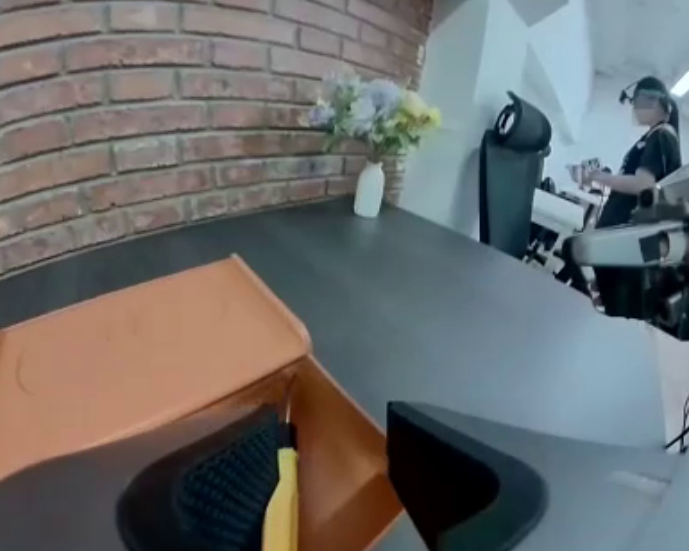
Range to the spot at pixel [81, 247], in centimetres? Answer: It's roughly 35.7 centimetres from the lens.
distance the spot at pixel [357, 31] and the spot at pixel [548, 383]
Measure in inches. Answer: Just about 31.1 inches.
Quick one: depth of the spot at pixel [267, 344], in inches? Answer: The camera is 7.4 inches from the spot at pixel [267, 344].
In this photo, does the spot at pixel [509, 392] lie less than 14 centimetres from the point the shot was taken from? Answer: Nope
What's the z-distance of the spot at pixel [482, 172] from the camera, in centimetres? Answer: Maybe 69.7 centimetres.
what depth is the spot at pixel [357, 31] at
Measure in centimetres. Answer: Estimated at 52.5 centimetres.
